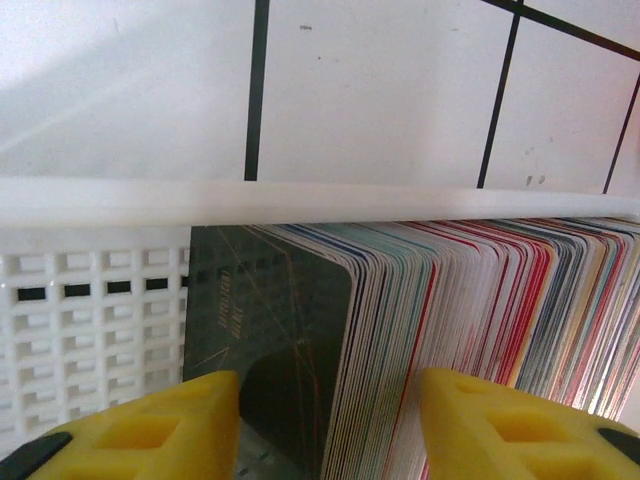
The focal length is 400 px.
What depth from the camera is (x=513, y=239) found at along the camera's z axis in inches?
3.98

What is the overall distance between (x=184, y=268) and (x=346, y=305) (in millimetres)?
60

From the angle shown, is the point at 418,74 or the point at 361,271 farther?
the point at 418,74

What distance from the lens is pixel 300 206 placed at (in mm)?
79

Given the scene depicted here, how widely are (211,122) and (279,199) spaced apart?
4.3cm

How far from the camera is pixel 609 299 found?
0.410ft

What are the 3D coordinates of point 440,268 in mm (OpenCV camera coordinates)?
(25, 5, 83)

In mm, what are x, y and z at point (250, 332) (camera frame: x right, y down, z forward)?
(-16, 20, 89)

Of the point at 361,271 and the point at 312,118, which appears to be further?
the point at 312,118

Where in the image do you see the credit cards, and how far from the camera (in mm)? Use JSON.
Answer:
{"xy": [451, 320], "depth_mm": 89}

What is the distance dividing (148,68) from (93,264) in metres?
0.051

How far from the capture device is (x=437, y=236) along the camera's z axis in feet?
0.308

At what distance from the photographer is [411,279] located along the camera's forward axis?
0.260 ft

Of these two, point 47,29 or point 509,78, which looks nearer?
point 47,29

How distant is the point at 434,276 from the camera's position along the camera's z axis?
3.25 inches

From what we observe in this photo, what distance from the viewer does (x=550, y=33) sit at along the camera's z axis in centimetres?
15.8

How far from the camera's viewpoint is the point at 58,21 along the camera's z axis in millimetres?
85

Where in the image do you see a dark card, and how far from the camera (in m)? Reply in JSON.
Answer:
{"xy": [269, 330], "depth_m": 0.084}

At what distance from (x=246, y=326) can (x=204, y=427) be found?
1.05 inches
